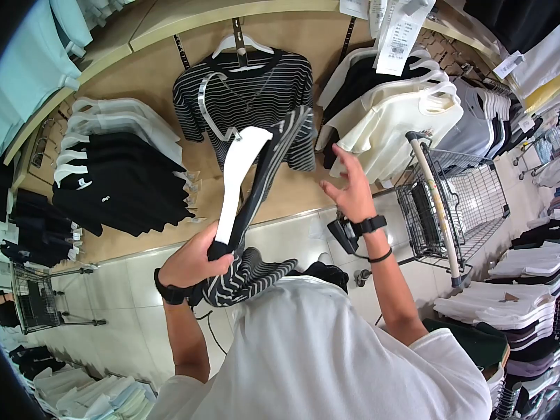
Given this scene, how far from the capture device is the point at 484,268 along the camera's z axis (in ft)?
4.196

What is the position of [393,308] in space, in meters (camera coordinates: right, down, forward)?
(0.208, 0.187, 0.332)

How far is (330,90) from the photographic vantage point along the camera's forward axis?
74.8cm

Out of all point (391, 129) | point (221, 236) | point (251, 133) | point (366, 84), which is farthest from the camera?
point (391, 129)

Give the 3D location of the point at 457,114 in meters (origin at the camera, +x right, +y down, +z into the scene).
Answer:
(0.666, -0.362, 0.549)

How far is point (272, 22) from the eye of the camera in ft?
1.601

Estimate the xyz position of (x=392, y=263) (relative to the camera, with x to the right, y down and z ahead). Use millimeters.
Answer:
(201, 98, 344)

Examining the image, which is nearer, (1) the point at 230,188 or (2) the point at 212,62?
(1) the point at 230,188

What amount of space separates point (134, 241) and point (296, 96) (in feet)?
4.523

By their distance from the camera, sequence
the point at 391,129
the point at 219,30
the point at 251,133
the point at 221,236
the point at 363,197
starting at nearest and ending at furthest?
the point at 251,133, the point at 221,236, the point at 363,197, the point at 219,30, the point at 391,129

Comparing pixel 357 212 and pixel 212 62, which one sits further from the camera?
pixel 212 62

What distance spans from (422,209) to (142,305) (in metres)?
1.856

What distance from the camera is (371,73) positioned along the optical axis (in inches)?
21.46

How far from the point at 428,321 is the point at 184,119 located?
156.0 cm

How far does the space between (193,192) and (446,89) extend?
1.239 m

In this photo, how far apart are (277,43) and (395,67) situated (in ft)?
1.628

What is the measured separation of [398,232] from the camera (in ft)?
4.638

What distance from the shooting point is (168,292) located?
27.1cm

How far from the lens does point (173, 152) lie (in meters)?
0.752

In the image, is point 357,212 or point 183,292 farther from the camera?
point 357,212

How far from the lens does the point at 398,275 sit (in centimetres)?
33.7

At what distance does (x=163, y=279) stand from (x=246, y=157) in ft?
0.702

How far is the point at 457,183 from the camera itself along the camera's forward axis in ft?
3.260
